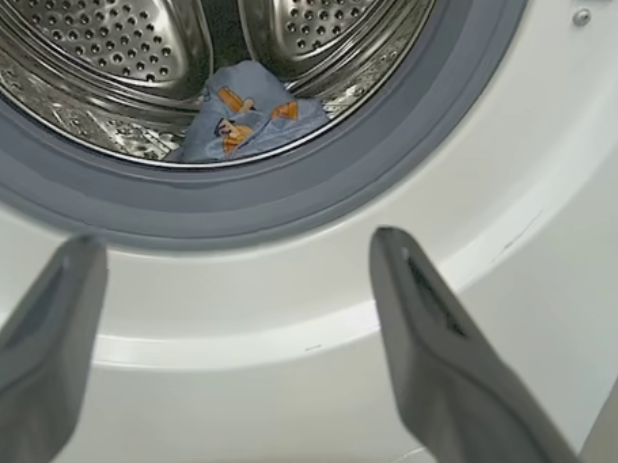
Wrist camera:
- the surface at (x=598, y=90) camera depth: 0.346 m
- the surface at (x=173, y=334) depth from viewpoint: 0.405 m
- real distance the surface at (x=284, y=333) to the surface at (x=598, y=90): 0.222 m
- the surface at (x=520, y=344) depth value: 0.438 m
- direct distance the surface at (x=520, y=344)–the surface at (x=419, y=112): 0.178 m
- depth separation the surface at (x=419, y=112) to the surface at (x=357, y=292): 0.068 m
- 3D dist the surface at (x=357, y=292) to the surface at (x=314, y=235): 0.050 m
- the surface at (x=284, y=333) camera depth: 0.414 m
